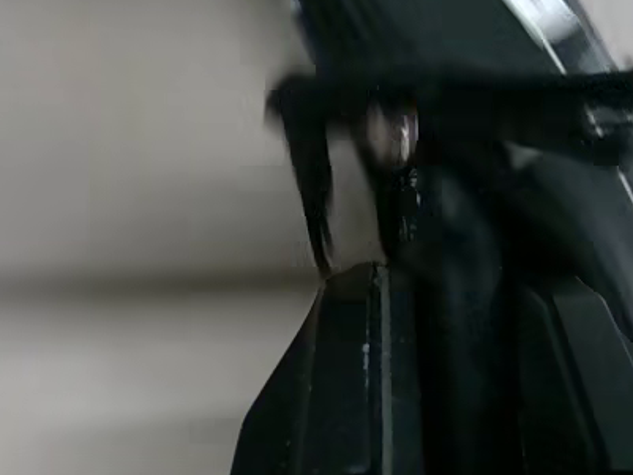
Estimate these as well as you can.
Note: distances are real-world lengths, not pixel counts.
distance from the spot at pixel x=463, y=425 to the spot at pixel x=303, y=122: 0.050 m
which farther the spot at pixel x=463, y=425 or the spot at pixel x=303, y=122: The spot at pixel x=303, y=122
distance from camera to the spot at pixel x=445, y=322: 0.078 m
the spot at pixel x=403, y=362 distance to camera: 0.070 m
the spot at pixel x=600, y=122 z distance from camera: 0.079 m
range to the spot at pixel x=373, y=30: 0.103 m
